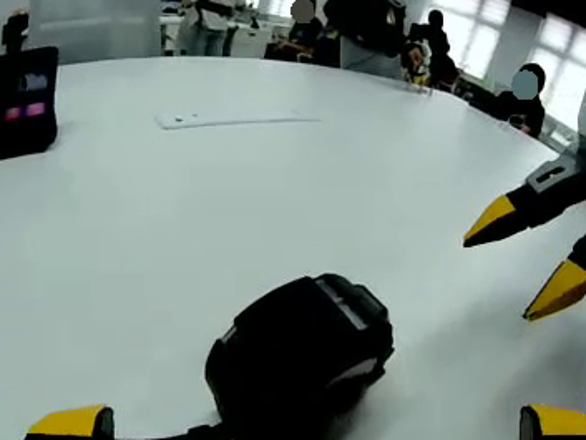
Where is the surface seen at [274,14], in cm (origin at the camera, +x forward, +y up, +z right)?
(593.5, 395.7, -44.0)

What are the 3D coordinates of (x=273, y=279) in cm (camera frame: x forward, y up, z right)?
(26.8, -4.6, -1.6)

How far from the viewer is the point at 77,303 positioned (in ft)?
0.68

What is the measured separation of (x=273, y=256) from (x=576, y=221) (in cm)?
71.6

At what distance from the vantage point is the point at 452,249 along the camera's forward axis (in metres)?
0.36

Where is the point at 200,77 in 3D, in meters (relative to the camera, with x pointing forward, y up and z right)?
(0.780, 0.344, -0.228)

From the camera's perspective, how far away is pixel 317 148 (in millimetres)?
522

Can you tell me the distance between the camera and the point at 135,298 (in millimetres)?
224

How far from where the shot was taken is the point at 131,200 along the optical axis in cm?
31.7

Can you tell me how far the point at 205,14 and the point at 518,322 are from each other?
113.66 inches

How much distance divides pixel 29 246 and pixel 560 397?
0.47 metres

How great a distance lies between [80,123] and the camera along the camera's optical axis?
450 millimetres

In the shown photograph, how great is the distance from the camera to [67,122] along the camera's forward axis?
45.0 centimetres

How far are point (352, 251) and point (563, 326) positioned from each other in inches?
9.94

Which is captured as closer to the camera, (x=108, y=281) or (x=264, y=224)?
(x=108, y=281)

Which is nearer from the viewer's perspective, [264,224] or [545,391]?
[545,391]

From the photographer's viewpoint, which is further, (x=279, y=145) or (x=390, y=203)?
(x=279, y=145)

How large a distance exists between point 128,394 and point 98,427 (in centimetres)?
9.7

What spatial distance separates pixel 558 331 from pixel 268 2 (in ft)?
24.28

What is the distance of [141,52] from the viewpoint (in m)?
0.98

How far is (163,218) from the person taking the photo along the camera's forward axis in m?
0.30

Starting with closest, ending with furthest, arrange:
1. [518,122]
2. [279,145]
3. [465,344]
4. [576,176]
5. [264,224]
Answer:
[576,176] < [465,344] < [264,224] < [279,145] < [518,122]

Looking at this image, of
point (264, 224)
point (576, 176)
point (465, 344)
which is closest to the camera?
point (576, 176)
